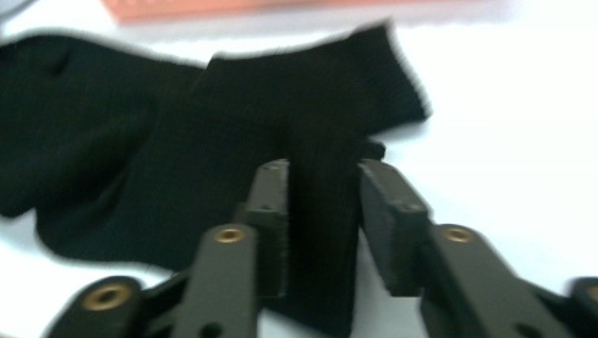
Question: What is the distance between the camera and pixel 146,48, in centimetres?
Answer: Somewhere near 20.9 cm.

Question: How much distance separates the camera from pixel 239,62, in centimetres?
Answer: Roughly 17.1 cm.

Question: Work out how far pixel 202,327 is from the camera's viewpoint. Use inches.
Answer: Estimated at 1.8 in.

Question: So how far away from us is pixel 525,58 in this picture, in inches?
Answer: Roughly 6.0 in.

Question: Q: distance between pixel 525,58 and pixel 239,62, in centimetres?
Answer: 14.5 cm or so.

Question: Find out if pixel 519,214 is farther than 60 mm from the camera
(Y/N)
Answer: Y

